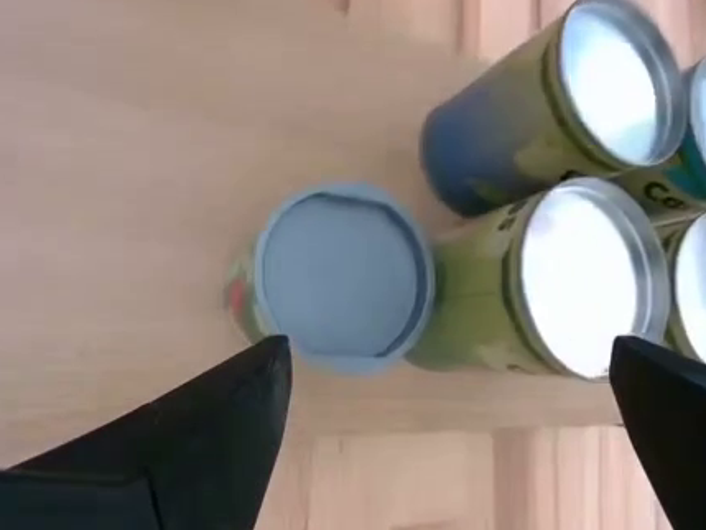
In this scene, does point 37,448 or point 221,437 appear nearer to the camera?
point 221,437

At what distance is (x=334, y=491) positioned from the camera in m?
0.265

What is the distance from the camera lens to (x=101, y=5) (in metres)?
0.216

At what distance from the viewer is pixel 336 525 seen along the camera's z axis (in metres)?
0.262

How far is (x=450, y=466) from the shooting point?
291mm

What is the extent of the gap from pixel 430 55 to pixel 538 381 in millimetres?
181

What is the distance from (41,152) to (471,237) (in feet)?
0.511

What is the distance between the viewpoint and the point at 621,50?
195 millimetres

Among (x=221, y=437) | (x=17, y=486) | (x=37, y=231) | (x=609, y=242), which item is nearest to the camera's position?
(x=17, y=486)

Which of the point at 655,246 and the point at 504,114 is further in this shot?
the point at 504,114

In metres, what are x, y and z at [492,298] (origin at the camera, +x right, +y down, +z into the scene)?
(0.046, 0.011, 0.172)

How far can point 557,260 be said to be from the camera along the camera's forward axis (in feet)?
0.540

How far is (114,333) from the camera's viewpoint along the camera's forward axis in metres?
0.199

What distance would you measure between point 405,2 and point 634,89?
0.586 ft

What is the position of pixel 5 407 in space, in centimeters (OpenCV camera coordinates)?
(-11.0, 4.6, 18.3)

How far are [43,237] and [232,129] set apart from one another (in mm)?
81

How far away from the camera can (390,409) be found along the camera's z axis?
237 mm

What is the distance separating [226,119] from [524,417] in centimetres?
20.0

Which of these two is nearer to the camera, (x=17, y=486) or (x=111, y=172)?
(x=17, y=486)

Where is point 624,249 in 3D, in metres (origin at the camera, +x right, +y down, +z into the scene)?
(0.095, -0.005, 0.177)

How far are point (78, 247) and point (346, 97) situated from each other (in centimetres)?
13.0

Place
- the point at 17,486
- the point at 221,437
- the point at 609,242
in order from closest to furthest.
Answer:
the point at 17,486 → the point at 221,437 → the point at 609,242

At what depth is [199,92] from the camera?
0.226 metres
